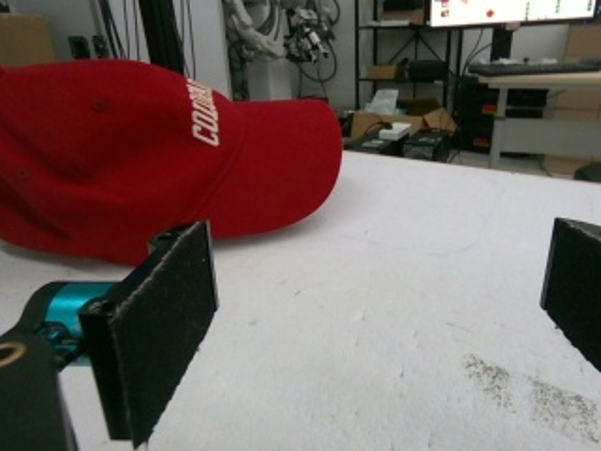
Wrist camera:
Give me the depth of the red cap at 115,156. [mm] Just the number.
260
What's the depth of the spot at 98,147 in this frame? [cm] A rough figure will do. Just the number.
25
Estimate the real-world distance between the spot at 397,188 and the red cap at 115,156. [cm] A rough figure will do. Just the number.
24
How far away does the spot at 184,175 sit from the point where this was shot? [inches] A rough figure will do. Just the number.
11
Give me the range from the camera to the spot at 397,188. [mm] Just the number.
386
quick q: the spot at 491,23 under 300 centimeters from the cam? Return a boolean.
True
